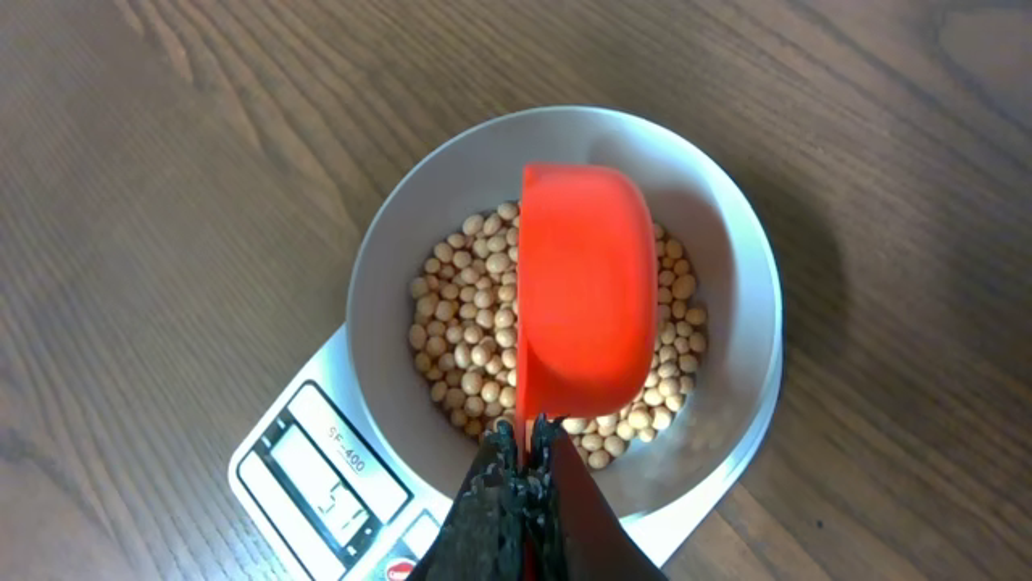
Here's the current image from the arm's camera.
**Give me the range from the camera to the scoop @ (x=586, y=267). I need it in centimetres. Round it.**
About 11 cm

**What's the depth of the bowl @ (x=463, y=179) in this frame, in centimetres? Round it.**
About 17 cm

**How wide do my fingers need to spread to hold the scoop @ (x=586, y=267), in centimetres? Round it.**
About 3 cm

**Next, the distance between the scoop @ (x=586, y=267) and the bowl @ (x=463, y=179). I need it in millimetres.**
About 78 mm

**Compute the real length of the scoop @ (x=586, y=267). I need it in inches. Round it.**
About 2 in

